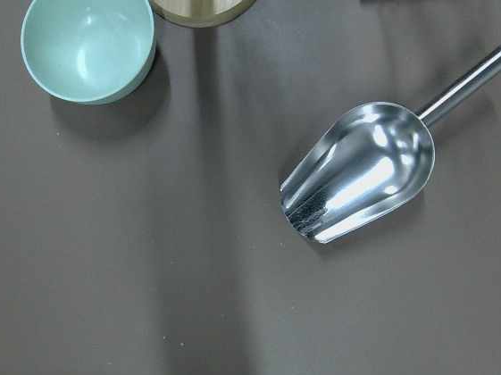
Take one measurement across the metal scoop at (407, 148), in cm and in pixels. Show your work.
Real span ≈ 8.4 cm
Edges: (382, 103), (426, 182)
Apparent span = sqrt((426 - 382)^2 + (182 - 103)^2) = 90 px
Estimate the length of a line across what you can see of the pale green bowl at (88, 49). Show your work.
Real span ≈ 13.3 cm
Edges: (22, 52), (154, 52)
Apparent span = 154 - 22 = 132 px
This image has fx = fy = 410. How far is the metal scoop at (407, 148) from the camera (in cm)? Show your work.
Depth = focal length * real span / apparent span = 410 * 8.4 / 90 = 38.3 cm
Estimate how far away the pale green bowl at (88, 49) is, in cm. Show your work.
Depth = focal length * real span / apparent span = 410 * 13.3 / 132 = 41.3 cm
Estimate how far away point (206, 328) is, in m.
0.424
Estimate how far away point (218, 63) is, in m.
0.443
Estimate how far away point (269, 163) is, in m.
0.429
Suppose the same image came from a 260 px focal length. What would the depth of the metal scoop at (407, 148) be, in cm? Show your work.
Depth = focal length * real span / apparent span = 260 * 8.4 / 90 = 24.3 cm
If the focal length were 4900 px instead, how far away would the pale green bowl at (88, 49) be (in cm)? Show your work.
Depth = focal length * real span / apparent span = 4900 * 13.3 / 132 = 493.7 cm
